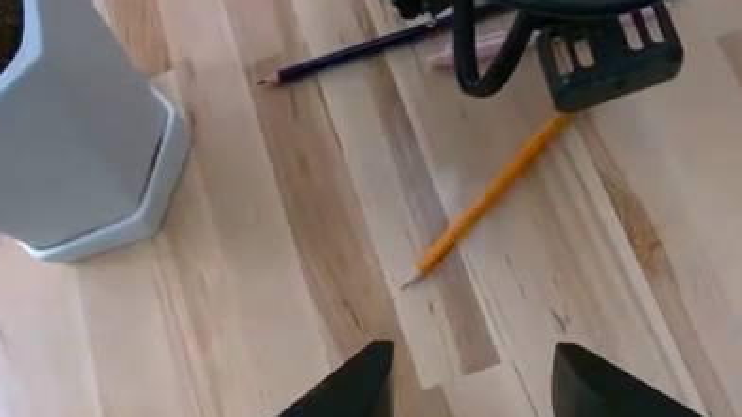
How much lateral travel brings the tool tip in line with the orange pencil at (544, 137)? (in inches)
Right: 2.2 inches.

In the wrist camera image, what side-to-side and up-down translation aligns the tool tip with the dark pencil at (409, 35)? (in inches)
Left: 0.9 inches, up: 2.4 inches.

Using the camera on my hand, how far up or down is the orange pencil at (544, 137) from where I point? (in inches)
Up: 0.2 inches.

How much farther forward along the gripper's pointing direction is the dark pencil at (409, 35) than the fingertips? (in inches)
12.2 inches.

